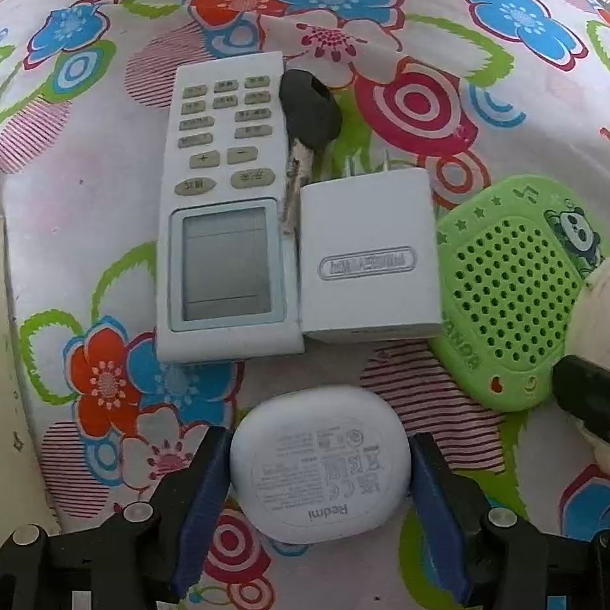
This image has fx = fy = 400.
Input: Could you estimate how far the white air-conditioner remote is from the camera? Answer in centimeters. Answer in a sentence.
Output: The image puts the white air-conditioner remote at a depth of 11.7 cm.
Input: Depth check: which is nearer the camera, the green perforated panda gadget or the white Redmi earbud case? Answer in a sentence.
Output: Comparing how far the green perforated panda gadget and the white Redmi earbud case are from the camera, the nearer is the white Redmi earbud case.
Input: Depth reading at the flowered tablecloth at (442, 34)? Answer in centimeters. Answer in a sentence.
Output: The flowered tablecloth appears at a camera distance of 15.2 cm.
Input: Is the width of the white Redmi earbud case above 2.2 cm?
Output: yes
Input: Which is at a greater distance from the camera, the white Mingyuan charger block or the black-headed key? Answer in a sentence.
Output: Of the white Mingyuan charger block and the black-headed key, the one sitting further away is the black-headed key.
